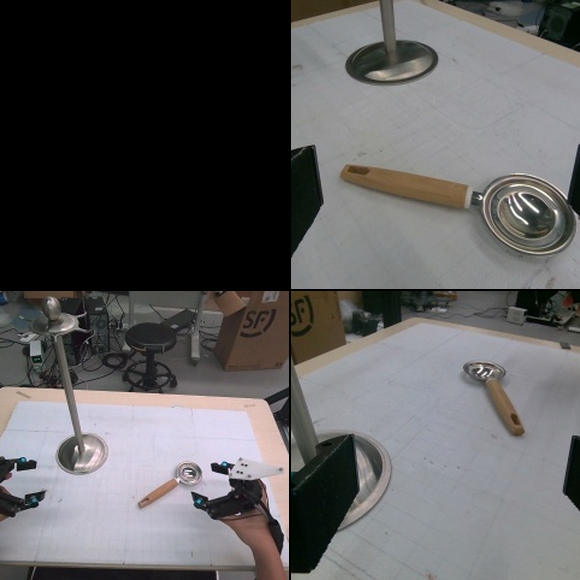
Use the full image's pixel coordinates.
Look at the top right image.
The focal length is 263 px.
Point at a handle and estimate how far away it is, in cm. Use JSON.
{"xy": [407, 183], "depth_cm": 22.6}
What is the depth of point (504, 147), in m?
0.276
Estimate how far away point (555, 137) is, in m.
0.282
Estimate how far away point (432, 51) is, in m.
0.430
